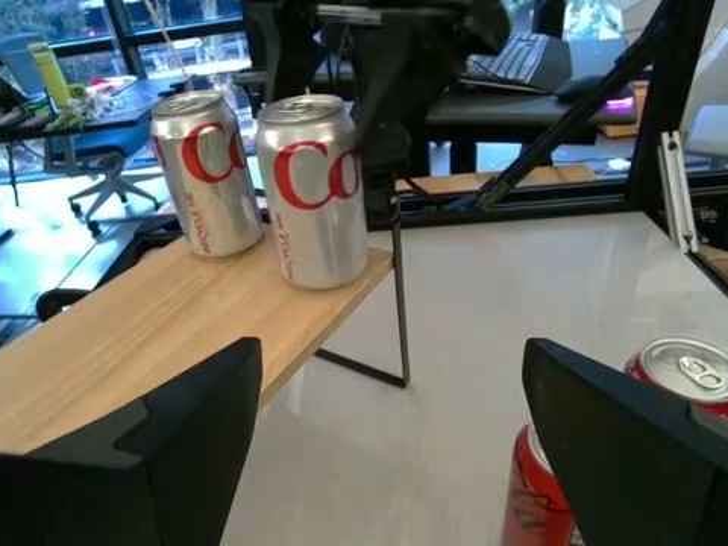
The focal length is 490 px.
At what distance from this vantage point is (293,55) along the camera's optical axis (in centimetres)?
32.6

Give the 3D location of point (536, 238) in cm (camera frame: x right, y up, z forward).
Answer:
(22.6, 4.5, 66.4)

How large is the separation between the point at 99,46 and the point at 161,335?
11.634ft

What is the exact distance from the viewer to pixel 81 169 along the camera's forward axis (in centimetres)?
268.9

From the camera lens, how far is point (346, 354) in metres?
0.513

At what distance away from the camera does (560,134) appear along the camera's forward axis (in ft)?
2.126

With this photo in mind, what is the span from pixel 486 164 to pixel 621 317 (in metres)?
0.524

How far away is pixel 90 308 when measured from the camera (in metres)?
0.355

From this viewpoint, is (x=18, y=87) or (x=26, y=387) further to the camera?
(x=18, y=87)

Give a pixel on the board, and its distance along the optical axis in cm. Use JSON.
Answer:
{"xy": [116, 334], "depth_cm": 32.9}

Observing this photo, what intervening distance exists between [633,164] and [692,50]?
0.480ft

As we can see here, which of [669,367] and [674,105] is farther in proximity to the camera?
[674,105]

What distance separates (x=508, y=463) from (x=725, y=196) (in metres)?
0.533

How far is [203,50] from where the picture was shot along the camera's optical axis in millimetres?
3167

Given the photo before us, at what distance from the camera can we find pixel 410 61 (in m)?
0.273

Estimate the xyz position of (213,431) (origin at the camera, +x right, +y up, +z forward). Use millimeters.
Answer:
(-25, -26, 80)

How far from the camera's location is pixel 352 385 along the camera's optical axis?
18.74 inches
